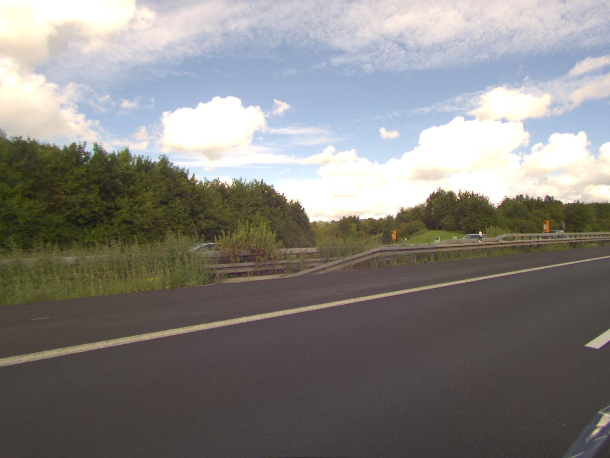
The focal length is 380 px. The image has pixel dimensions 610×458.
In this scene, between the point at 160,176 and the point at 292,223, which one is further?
the point at 292,223

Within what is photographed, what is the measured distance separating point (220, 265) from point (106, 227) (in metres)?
33.6

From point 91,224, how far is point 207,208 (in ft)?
47.8

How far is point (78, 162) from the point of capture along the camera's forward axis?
41.1 metres

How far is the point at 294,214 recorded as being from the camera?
78.3 metres

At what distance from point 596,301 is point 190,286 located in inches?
339

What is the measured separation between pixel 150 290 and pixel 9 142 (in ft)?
119

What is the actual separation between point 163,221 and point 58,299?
1588 inches

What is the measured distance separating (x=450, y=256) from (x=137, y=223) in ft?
119

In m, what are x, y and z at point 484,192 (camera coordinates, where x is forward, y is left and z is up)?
(72.32, -34.35, 6.72)

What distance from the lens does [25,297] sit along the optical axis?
743cm

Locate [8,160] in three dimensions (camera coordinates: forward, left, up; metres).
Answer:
(35.44, 27.78, 6.17)

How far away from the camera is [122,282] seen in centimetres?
992

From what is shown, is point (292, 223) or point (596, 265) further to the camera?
point (292, 223)

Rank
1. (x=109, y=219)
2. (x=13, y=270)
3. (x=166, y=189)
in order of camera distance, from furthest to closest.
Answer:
(x=166, y=189), (x=109, y=219), (x=13, y=270)

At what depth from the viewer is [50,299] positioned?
7583mm

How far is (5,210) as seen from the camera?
32873 millimetres

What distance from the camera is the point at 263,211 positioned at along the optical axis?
60.8 m

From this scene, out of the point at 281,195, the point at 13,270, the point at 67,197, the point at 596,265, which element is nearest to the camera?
the point at 13,270

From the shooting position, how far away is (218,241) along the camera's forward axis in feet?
43.8

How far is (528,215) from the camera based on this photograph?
7749cm

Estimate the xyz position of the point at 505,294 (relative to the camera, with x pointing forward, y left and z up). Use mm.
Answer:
(8298, -4399, -1366)

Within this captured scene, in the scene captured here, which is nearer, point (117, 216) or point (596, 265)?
point (596, 265)
